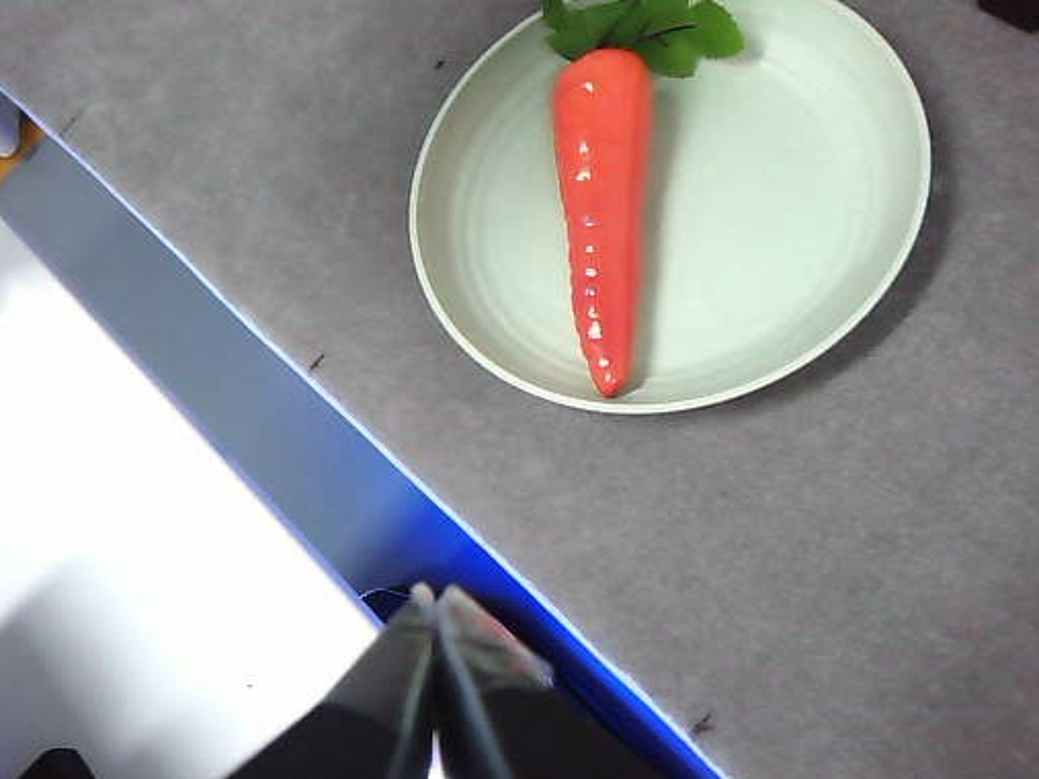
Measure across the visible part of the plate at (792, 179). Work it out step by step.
Actual span ≈ 19.5 cm
Edge pixels: (417, 271), (924, 121)
Apparent span = √((924 - 417)² + (271 - 121)²) = 529 px
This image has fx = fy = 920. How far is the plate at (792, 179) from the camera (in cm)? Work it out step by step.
Distance from the camera = focal length × actual span / apparent span = 920 × 19.5 / 529 = 33.9 cm
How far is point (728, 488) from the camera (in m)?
0.339
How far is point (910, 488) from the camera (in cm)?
32.1
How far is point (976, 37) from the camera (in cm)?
36.4
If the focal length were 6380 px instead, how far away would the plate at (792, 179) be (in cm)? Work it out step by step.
Distance from the camera = focal length × actual span / apparent span = 6380 × 19.5 / 529 = 235.2 cm
